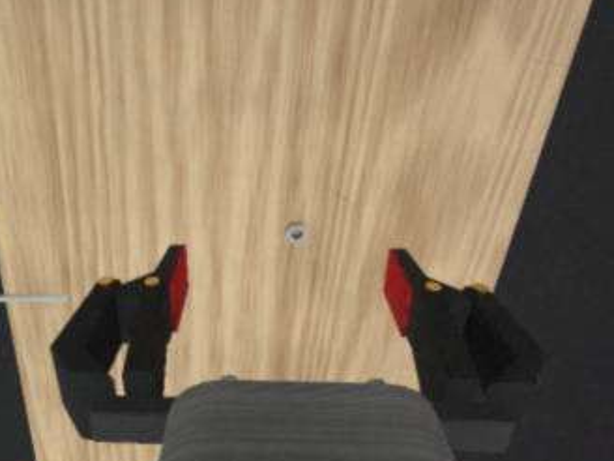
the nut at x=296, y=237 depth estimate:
30.3 cm
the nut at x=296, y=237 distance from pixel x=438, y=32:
15.1 cm
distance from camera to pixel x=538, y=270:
35.2 cm
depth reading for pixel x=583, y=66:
28.0 cm
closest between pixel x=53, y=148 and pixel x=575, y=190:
pixel x=53, y=148
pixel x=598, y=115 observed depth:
29.8 cm
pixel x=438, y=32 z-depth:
25.6 cm
